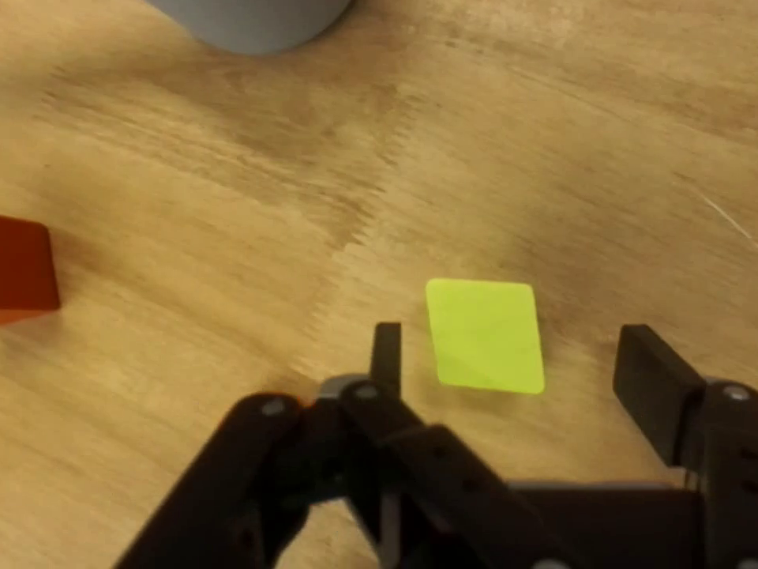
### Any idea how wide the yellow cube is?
Around 2.8 cm.

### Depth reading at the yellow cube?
Around 14.9 cm.

